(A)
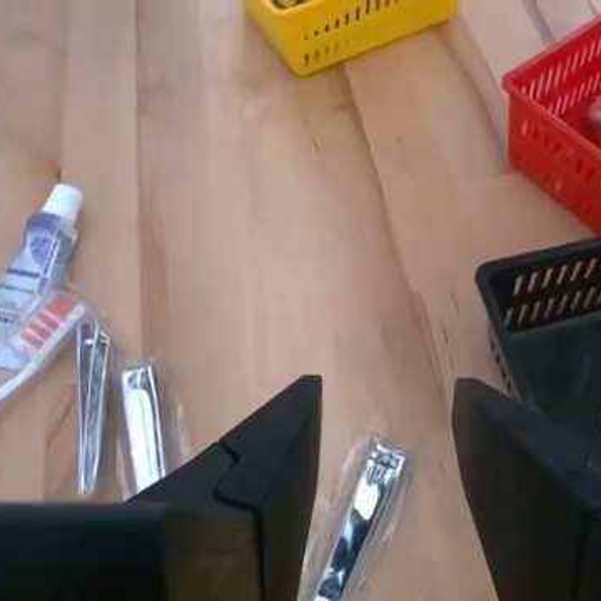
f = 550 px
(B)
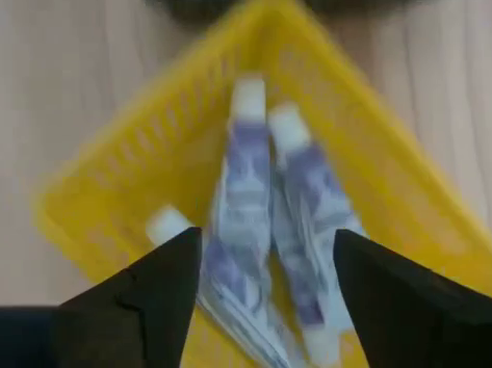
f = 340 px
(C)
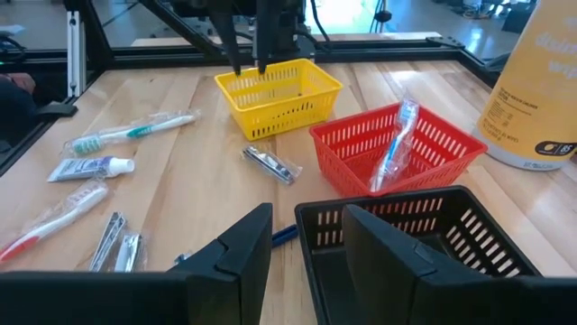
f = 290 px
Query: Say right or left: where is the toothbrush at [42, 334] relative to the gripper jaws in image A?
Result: left
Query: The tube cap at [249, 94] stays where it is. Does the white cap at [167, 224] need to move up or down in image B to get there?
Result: up
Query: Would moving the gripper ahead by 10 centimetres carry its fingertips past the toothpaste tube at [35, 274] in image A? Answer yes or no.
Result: no
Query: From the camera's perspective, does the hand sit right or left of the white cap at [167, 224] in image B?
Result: right
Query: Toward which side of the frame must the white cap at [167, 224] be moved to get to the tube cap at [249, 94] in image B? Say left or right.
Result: right
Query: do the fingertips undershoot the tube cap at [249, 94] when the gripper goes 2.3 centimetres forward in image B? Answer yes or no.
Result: yes
